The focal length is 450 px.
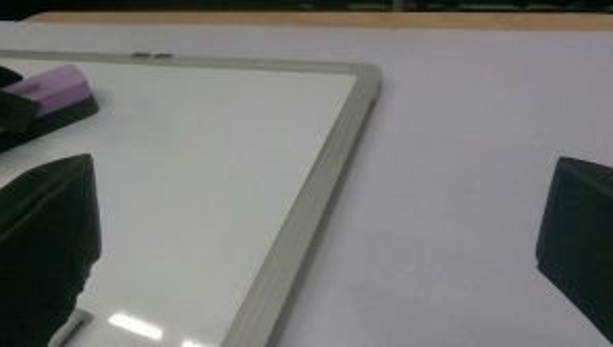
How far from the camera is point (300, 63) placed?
14.13 inches

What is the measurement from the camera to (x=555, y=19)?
1.471 ft

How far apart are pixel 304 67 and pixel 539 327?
0.795ft

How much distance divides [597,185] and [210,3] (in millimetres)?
1952

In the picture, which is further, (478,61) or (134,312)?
(478,61)

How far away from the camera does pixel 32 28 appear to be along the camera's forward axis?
562 millimetres

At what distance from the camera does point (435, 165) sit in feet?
0.837

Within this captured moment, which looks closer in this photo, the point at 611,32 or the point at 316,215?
the point at 316,215

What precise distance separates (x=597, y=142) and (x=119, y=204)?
10.48 inches

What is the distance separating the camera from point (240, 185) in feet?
0.823

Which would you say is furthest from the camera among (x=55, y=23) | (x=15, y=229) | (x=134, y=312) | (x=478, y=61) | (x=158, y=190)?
(x=55, y=23)

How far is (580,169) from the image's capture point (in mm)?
83

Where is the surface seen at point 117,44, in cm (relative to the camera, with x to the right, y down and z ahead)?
(-20.5, -14.0, 46.7)

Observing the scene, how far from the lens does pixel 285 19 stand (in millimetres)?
523

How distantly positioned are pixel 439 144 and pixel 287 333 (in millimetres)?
146

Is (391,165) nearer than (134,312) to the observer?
No

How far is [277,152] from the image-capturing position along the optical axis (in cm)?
27.2

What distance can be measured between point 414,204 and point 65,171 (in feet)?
0.603

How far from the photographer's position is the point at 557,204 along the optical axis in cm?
8.8

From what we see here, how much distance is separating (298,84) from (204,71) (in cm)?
8.8

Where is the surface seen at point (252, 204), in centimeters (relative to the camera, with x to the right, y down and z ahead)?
(-2.9, 1.6, 23.8)

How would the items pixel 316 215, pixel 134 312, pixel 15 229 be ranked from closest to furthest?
1. pixel 15 229
2. pixel 134 312
3. pixel 316 215

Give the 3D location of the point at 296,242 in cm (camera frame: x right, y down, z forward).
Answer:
(-0.5, 3.1, 20.9)
